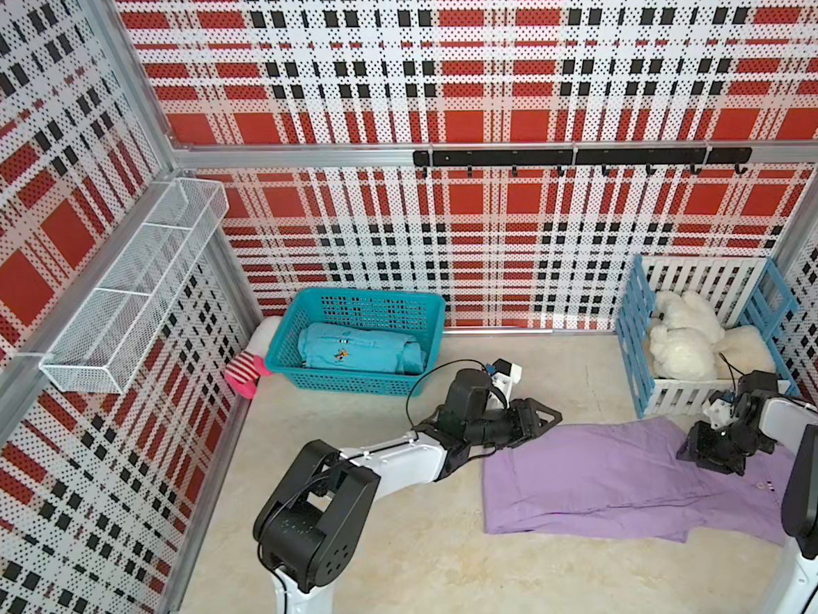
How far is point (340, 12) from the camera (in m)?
0.762
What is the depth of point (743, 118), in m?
0.882
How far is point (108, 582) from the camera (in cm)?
77.5
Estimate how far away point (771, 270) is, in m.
1.099
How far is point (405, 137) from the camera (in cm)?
91.2
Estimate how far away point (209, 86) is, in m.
0.839
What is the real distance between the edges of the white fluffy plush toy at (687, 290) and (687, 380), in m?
0.242
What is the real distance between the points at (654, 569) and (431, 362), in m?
0.578
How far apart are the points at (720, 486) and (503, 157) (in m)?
0.728
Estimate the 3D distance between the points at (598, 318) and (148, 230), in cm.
94.3
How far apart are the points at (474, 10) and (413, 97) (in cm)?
16.1
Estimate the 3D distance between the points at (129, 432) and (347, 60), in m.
0.692
